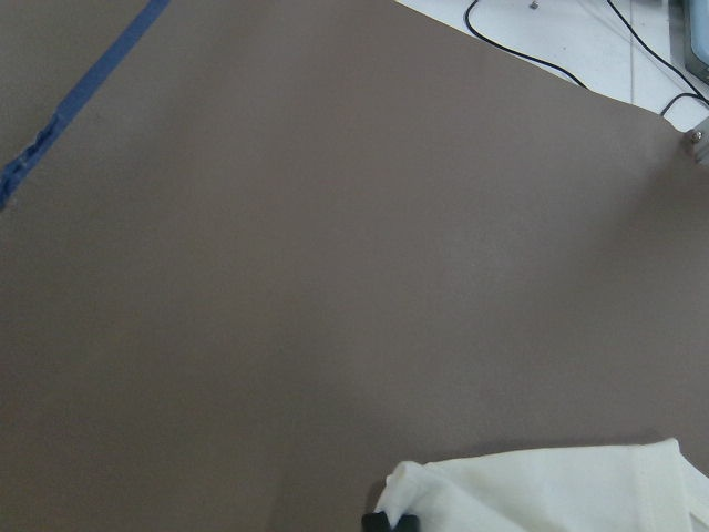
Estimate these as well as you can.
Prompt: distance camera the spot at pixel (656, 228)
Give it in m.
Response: 0.33 metres

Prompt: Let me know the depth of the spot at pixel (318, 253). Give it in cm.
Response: 26 centimetres

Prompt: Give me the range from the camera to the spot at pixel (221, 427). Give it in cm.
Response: 21 centimetres

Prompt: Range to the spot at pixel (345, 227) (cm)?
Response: 27 centimetres

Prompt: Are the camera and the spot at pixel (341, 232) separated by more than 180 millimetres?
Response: yes

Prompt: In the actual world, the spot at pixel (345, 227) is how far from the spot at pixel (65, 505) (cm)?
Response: 17 centimetres

